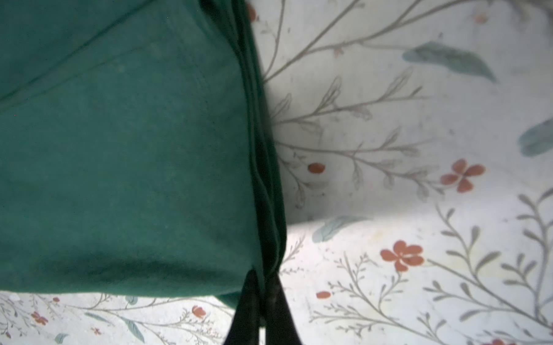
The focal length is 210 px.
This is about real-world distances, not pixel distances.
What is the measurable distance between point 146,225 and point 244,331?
8.0cm

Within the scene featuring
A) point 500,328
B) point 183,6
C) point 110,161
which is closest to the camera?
point 183,6

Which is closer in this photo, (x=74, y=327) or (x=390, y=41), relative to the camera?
(x=390, y=41)

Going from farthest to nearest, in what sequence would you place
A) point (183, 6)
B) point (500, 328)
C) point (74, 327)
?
point (74, 327), point (500, 328), point (183, 6)

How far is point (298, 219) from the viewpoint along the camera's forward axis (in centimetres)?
11.6

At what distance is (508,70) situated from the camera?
0.263 ft

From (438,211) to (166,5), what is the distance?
0.472ft

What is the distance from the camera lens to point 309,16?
8.1 centimetres

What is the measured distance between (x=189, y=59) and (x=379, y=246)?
0.412 feet

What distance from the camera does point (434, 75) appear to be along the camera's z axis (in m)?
0.08

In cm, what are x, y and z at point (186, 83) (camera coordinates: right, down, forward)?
(-3.9, -3.6, 8.6)

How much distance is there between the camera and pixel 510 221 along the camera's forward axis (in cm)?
10.0

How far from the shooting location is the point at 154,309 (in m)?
0.16

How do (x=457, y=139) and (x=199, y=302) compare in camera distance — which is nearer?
(x=457, y=139)

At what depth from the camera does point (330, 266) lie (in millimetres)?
124

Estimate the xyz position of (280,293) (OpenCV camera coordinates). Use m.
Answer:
(0.001, 0.043, 0.080)

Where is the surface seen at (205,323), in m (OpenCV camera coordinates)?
(-0.054, 0.109, 0.160)

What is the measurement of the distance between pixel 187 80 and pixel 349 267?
0.12 meters

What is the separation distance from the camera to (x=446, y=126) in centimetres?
9.0

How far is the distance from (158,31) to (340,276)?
0.476 ft

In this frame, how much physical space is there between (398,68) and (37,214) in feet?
0.68

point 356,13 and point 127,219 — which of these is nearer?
point 356,13

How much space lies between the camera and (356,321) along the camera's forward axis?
136 millimetres
